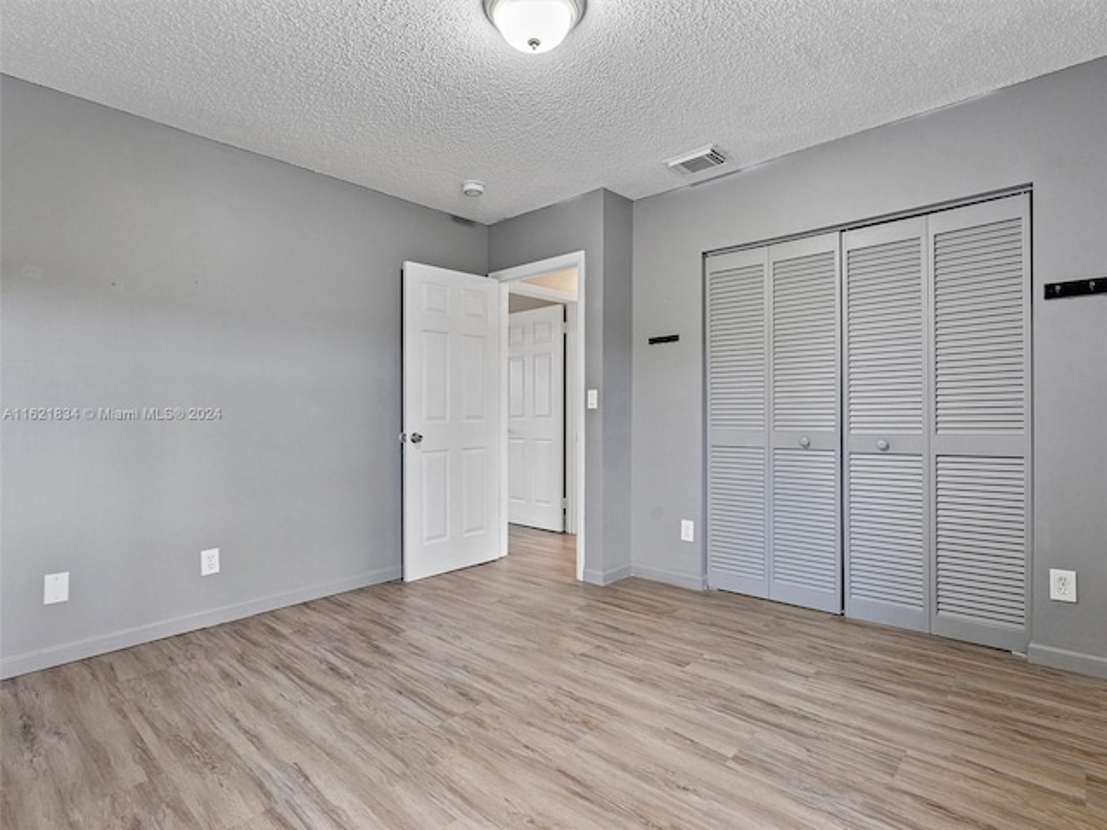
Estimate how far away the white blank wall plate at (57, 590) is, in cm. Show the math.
Edge pixels: (56, 572), (56, 604)
Actual size ≈ 13.8 cm
Size in pixels = 604 - 572 = 32 px
Focal length ≈ 600 px
Distance from the camera = focal length * actual size / size in pixels = 600 * 13.8 / 32 = 258.8 cm
